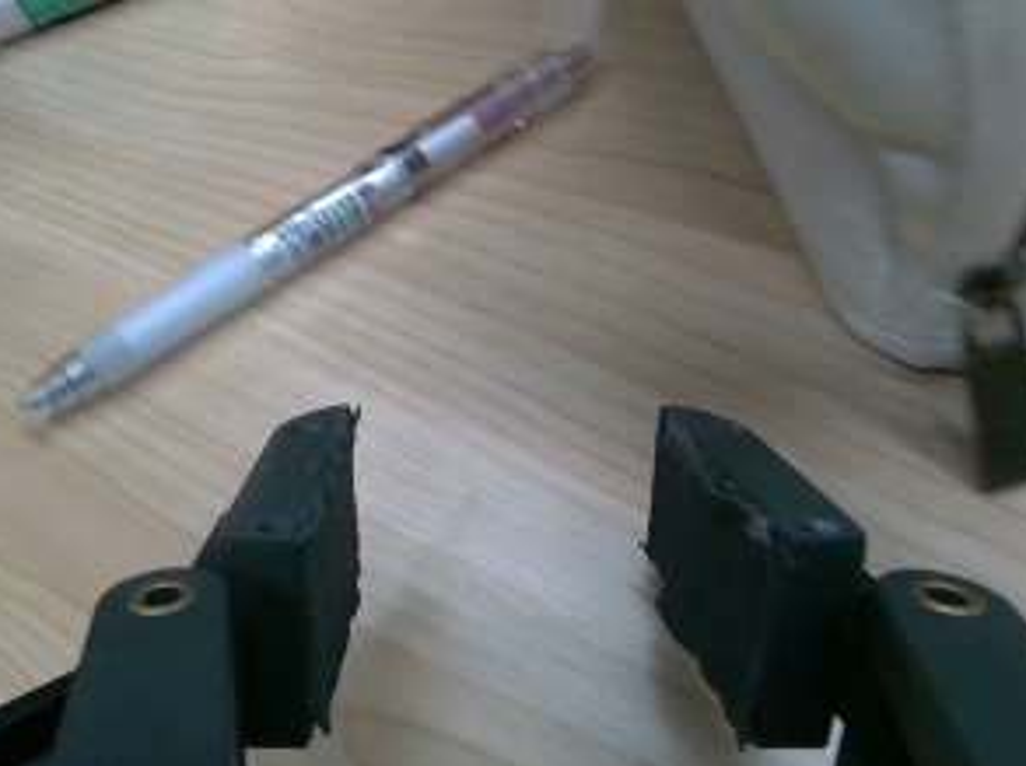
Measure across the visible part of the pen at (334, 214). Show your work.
Real span ≈ 14.9 cm
Endpoints: (27, 408), (590, 54)
Span in the image = √((590 - 27)² + (408 - 54)²) = 665 px
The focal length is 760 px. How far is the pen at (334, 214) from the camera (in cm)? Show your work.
Depth = focal length · real span / span in the image = 760 · 14.9 / 665 = 17.0 cm
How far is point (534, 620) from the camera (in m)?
0.11
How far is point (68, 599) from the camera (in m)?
0.13
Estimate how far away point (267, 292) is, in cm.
16.2
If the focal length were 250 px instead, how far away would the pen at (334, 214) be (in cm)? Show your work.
Depth = focal length · real span / span in the image = 250 · 14.9 / 665 = 5.6 cm
